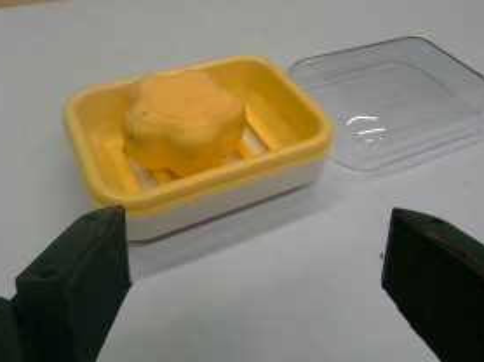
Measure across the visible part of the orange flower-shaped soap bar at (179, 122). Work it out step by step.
True size ≈ 6.4 cm
Endpoints: (123, 140), (243, 103)
Size in pixels = sqrt((243 - 123)^2 + (140 - 103)^2) = 126 px
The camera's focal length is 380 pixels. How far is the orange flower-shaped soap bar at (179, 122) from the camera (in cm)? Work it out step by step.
Distance from the camera = focal length * true size / size in pixels = 380 * 6.4 / 126 = 19.3 cm
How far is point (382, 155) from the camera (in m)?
0.239
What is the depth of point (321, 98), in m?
0.273
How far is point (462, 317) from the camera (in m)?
0.072
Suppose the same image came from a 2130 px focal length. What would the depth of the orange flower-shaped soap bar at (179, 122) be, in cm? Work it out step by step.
Distance from the camera = focal length * true size / size in pixels = 2130 * 6.4 / 126 = 108.2 cm
